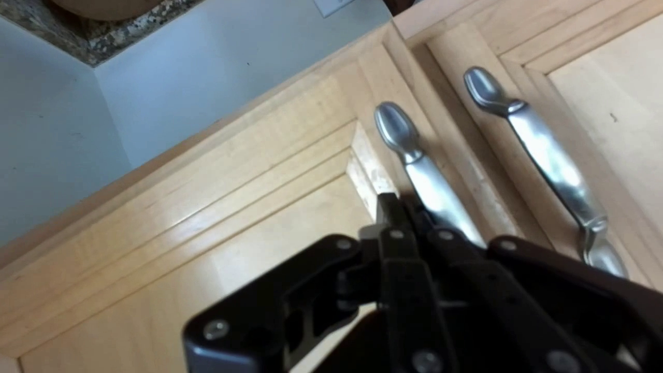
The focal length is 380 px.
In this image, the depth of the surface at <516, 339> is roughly 7.6 cm.
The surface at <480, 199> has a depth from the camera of 16.1 cm.
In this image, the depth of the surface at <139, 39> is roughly 65.0 cm.
